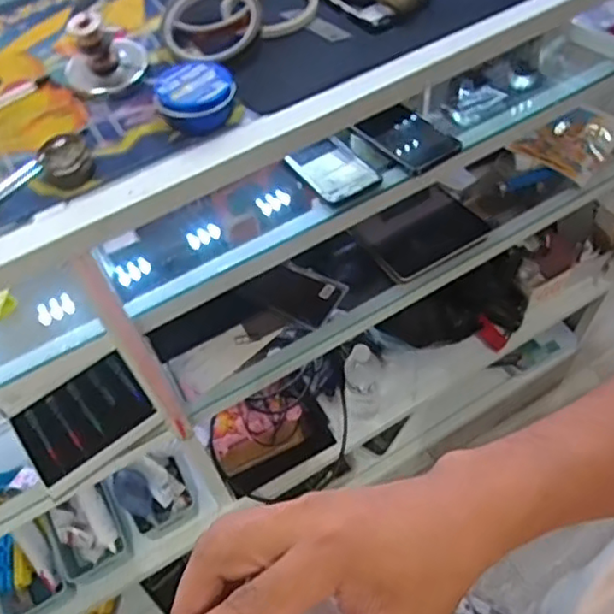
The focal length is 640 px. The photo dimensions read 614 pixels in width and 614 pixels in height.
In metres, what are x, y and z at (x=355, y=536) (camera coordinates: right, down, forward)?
(0.021, 0.100, 0.277)

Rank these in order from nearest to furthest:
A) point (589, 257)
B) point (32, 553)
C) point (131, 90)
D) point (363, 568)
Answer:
point (363, 568)
point (131, 90)
point (32, 553)
point (589, 257)

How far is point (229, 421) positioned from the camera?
1.13 m

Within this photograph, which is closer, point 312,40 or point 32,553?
point 312,40

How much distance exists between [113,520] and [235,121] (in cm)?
75.2

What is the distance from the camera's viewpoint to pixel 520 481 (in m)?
0.33

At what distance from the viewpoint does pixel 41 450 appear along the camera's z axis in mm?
837

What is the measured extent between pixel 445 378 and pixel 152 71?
33.15 inches

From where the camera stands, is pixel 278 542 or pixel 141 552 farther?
pixel 141 552

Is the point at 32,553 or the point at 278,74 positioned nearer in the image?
the point at 278,74

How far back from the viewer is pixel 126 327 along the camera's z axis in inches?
23.87

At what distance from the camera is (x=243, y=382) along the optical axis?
0.90 metres

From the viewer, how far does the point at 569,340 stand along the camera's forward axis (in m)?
1.48

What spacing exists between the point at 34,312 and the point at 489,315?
828 mm

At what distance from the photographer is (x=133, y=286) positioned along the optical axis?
3.306 feet

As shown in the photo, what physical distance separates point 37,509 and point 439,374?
732 mm

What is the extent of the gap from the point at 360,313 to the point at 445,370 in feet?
1.03

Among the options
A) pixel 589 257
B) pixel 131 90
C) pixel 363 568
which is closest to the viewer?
pixel 363 568

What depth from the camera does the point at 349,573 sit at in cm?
27.2

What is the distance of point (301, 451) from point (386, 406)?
17.7 cm

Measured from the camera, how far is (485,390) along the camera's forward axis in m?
1.50

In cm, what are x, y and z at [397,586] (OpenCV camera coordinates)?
(3.9, 12.1, 27.5)

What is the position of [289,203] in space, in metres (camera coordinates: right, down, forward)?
(-0.030, -0.175, 1.075)
